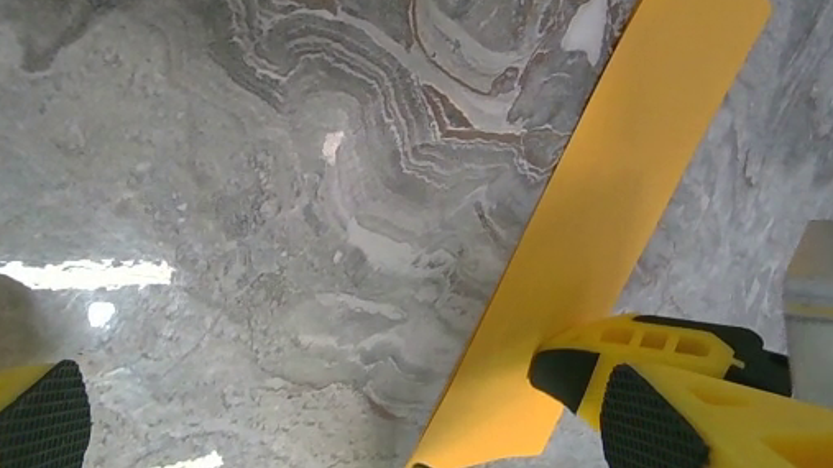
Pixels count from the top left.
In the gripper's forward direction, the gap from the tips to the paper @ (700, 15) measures 14 centimetres.
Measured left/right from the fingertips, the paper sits 12 centimetres to the right.
